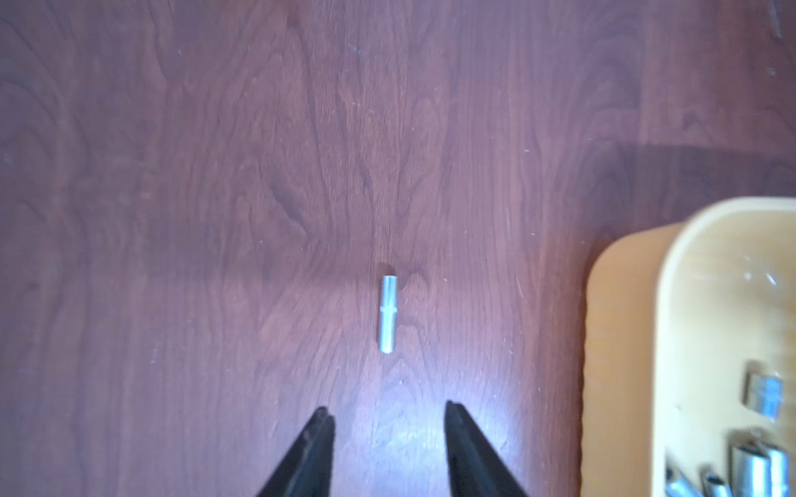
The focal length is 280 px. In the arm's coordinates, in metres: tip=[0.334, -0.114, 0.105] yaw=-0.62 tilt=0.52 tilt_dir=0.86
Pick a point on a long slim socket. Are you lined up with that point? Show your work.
Long slim socket: at (388, 309)
Where the gripper would land: (387, 340)
Gap right in the image ≈ 0.001 m
Gap up in the image ≈ 0.018 m
Image right, in the arm's axes = (cos(yaw), sin(yaw)) = (cos(-0.62), sin(-0.62)) = (0.814, -0.581)
Image up, in the arm's axes = (-sin(yaw), cos(yaw)) = (0.581, 0.814)
Move = gap right * image right + gap up * image up = 0.001 * (0.814, -0.581) + 0.018 * (0.581, 0.814) = (0.011, 0.014) m
New position = tip + move = (0.334, -0.114) + (0.011, 0.014) = (0.345, -0.100) m
Distance to move = sqrt(0.011^2 + 0.014^2) = 0.018 m
Lined up (within 0.02 m)? 0.018 < 0.02, so yes
